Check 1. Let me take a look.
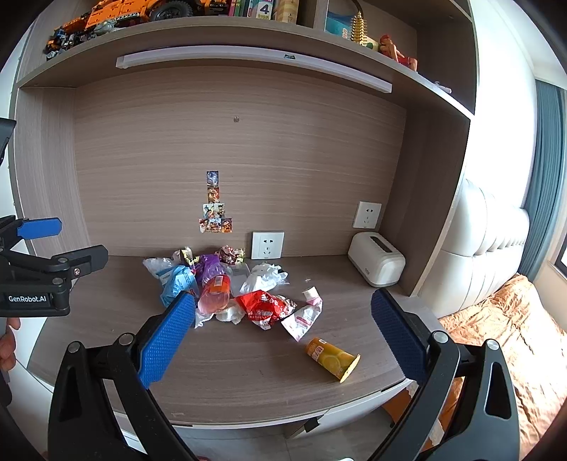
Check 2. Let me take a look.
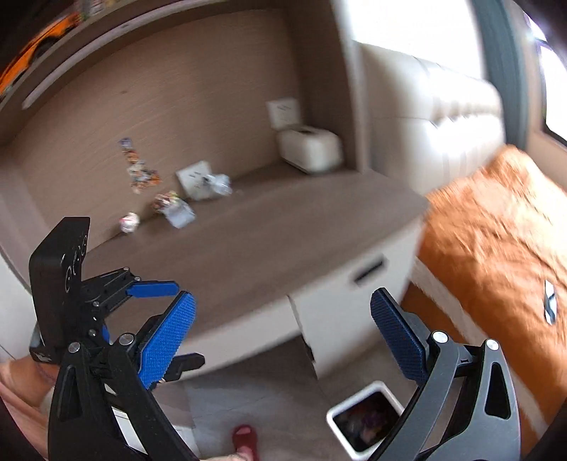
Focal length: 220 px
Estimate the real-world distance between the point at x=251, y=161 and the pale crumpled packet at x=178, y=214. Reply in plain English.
In the real scene, the point at x=251, y=161 and the pale crumpled packet at x=178, y=214 are separated by 25.6 cm, point to point.
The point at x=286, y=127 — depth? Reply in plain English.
The camera's distance to the point at x=286, y=127 comes out to 58.6 cm.
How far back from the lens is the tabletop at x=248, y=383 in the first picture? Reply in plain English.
Relative to the camera, the tabletop at x=248, y=383 in the first picture sits at a depth of 29.1 cm.
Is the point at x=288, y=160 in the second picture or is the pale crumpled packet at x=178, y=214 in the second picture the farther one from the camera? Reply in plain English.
Of the point at x=288, y=160 in the second picture and the pale crumpled packet at x=178, y=214 in the second picture, the more remote from the camera is the point at x=288, y=160 in the second picture.
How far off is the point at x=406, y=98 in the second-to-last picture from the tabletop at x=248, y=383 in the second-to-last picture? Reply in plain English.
The estimated distance from the point at x=406, y=98 in the second-to-last picture to the tabletop at x=248, y=383 in the second-to-last picture is 66.1 cm.
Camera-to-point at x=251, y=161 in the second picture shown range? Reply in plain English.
The camera's distance to the point at x=251, y=161 in the second picture shown comes out to 60.6 cm.
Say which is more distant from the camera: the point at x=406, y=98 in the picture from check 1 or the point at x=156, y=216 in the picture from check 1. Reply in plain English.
For the point at x=406, y=98 in the picture from check 1 versus the point at x=156, y=216 in the picture from check 1, the deeper object is the point at x=156, y=216 in the picture from check 1.
